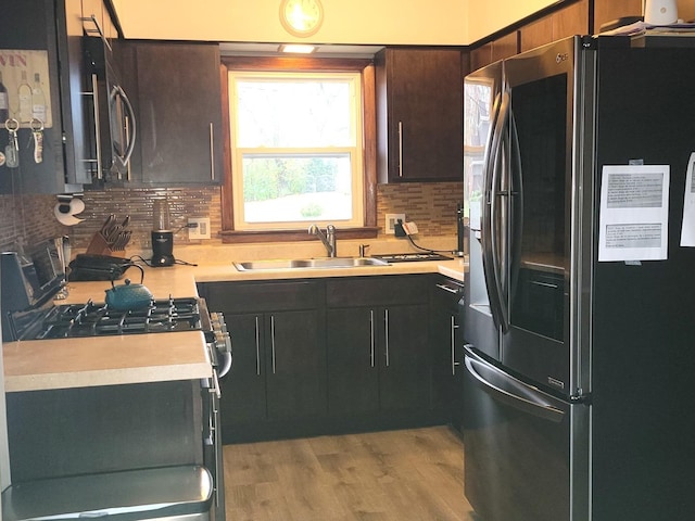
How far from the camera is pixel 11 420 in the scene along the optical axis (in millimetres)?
1824

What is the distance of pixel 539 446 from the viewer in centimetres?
223

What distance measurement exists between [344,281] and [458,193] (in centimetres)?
114

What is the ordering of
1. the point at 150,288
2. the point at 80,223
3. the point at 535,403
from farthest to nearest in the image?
1. the point at 80,223
2. the point at 150,288
3. the point at 535,403

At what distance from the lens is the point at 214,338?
216 centimetres

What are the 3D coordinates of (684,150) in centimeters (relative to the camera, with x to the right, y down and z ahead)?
(93, -30, 204)

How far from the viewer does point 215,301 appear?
3600 millimetres

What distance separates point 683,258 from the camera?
6.81 ft

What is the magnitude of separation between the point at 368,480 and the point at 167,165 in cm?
185

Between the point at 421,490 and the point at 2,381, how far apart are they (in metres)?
1.93

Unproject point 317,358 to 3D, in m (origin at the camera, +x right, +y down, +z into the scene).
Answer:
(-0.15, 0.50, 3.74)

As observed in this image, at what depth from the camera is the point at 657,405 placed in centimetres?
211

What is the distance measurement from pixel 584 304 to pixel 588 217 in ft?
0.78

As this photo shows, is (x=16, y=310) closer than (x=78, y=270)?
Yes

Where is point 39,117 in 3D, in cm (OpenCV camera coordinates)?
(-77, -36, 187)

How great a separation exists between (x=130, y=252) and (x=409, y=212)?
162 centimetres

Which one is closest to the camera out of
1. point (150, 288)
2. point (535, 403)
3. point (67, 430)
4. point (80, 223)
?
point (67, 430)

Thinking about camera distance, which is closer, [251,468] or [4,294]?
[4,294]

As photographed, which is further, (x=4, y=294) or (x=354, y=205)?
(x=354, y=205)

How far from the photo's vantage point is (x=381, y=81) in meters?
4.09

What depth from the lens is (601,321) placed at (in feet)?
6.72

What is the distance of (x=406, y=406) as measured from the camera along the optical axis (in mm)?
3863

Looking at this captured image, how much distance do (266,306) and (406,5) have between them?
1.81 metres
